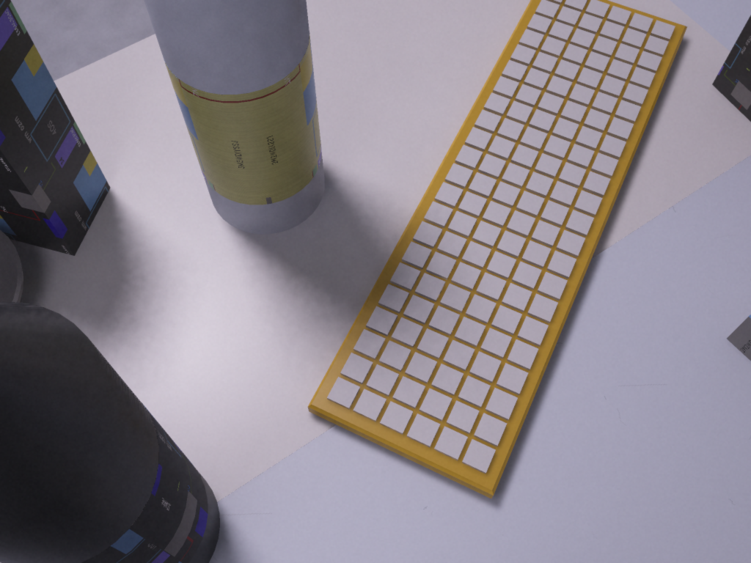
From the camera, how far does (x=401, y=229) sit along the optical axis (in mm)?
588

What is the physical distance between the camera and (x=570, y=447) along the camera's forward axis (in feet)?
1.680

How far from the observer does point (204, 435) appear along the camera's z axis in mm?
516

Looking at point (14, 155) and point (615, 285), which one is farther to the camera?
point (615, 285)

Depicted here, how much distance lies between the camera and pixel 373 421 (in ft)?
1.658

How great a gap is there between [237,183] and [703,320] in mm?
337

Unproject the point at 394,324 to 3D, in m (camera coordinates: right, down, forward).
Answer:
(0.013, 0.029, 0.537)

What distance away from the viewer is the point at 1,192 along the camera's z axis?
0.515 metres

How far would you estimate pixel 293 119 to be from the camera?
1.607 ft

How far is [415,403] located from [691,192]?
0.278m

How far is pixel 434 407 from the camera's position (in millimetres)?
507

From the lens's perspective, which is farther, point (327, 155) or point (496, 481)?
point (327, 155)

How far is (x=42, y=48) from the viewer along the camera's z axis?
1.629m

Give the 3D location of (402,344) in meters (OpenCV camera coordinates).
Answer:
(0.018, 0.043, 0.530)

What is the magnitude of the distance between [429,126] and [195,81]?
0.237 metres

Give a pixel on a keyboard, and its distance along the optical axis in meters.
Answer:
[501, 242], 0.563 meters

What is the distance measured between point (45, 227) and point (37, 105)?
0.094 metres

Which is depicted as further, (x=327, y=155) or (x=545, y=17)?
(x=545, y=17)
